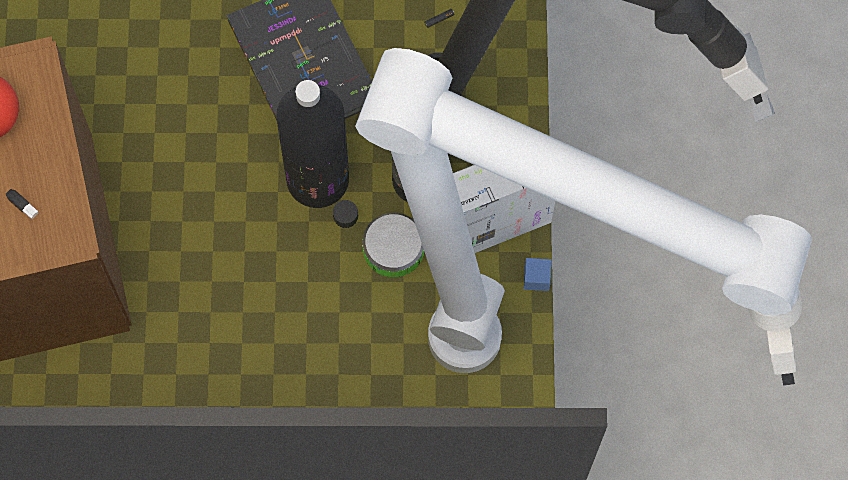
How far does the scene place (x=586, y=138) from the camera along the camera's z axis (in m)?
3.58

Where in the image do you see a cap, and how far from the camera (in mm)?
(345,213), 2821 mm

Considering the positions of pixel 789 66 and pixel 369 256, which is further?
pixel 789 66

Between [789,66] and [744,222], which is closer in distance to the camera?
[744,222]

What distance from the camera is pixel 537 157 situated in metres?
2.08

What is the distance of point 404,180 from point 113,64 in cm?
84.4

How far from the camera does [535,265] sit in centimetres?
278.3

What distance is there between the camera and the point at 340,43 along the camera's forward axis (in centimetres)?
290.5

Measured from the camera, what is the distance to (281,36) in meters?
2.91

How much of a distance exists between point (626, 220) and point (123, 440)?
0.59 m

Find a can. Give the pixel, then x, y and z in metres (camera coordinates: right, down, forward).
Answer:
[392,245], at (-0.043, 0.007, 2.790)

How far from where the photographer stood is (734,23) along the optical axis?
11.996ft

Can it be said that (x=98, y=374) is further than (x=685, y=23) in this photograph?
Yes

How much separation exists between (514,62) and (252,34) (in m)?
0.38

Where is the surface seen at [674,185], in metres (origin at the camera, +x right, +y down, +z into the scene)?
(0.436, -0.095, 3.555)

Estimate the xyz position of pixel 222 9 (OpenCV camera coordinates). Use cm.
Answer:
(-29.0, -33.1, 294.1)

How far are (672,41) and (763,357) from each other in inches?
23.54

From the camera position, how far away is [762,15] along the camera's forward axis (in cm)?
366.2

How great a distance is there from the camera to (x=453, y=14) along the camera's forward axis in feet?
9.62
